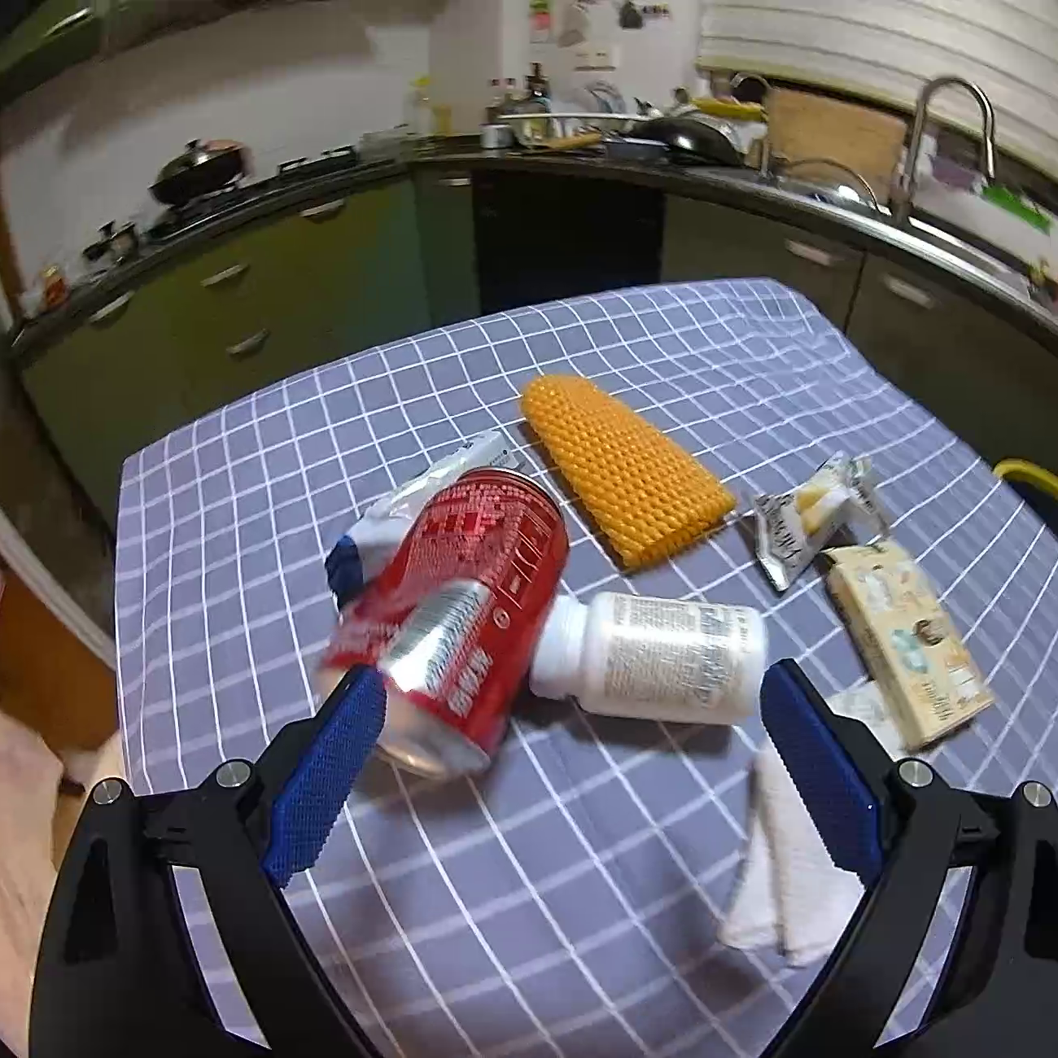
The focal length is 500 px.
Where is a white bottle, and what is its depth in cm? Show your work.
Pixel: (632, 655)
Endpoints: (642, 718), (655, 599)
Span in the image = √((655 - 642)² + (718 - 599)²) = 120 px
Real span ≈ 4.3 cm
Distance from the camera = focal length × real span / span in the image = 500 × 4.3 / 120 = 17.9 cm
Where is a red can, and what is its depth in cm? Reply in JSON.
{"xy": [451, 618], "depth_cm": 15.0}
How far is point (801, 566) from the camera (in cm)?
23.5
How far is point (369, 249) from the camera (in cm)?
123.2
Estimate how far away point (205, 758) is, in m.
0.168
